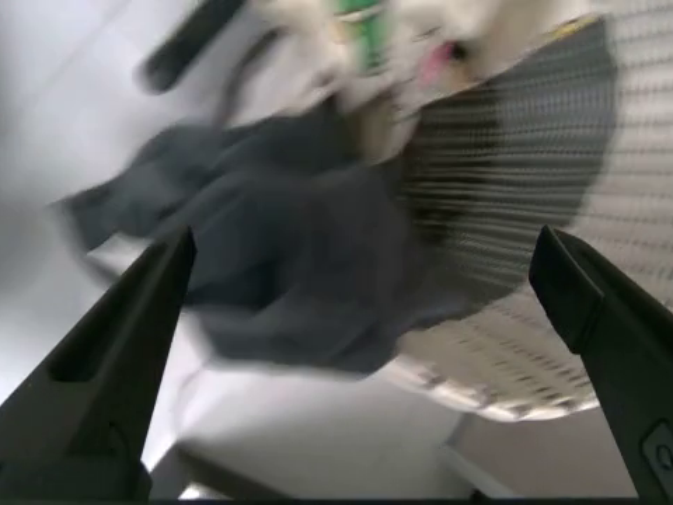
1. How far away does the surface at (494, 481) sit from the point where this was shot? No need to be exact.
0.91 metres
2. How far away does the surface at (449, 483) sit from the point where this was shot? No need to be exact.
1.05 metres
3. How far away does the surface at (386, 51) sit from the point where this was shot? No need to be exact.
0.18 metres
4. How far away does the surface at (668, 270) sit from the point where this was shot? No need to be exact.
0.38 metres
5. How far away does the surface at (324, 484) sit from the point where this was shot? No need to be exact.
0.84 metres
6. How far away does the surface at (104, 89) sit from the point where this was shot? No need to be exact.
0.52 metres
